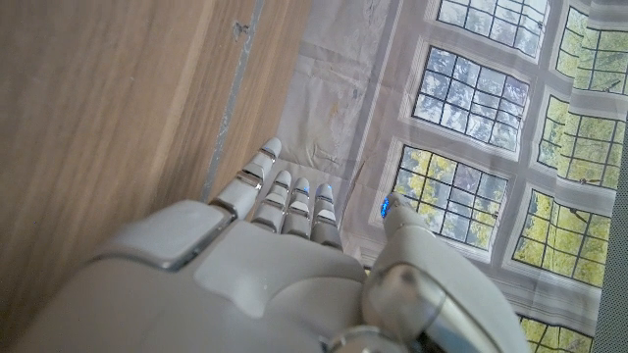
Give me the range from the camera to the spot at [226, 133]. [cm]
It's roughly 24.3 centimetres from the lens.
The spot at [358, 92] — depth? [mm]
517 millimetres, roughly.
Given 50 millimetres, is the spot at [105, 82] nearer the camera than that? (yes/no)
no
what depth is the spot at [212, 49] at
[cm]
Depth: 17.8 centimetres.
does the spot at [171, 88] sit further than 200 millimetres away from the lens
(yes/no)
no
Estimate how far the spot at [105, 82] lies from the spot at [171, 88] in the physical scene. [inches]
It comes to 1.8 inches.
